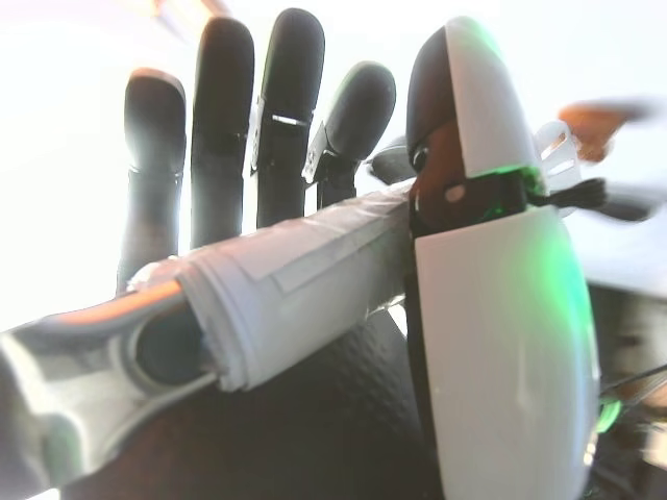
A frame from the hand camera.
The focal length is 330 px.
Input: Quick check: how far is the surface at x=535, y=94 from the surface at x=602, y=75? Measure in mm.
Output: 40
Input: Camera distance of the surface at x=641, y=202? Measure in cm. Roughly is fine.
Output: 29
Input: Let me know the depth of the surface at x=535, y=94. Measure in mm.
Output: 217
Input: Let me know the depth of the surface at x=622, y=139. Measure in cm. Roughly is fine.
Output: 23
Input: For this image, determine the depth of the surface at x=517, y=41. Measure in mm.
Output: 184
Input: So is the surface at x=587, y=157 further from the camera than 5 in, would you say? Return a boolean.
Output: true
